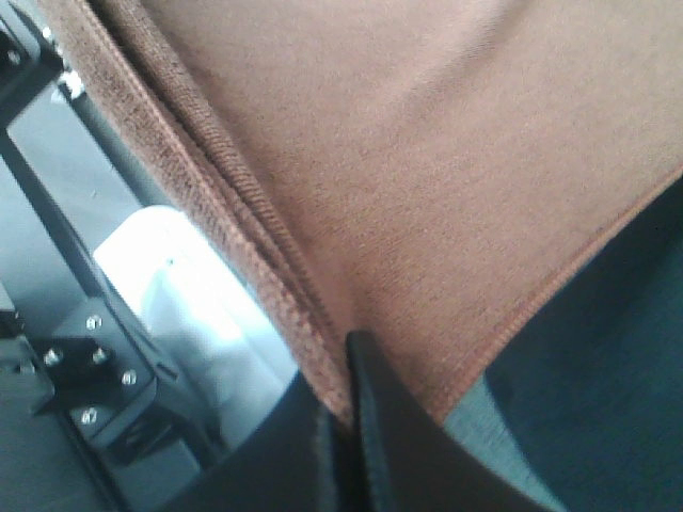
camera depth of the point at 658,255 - 31.7 cm
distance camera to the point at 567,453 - 31.8 cm
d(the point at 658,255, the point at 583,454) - 12.5 cm
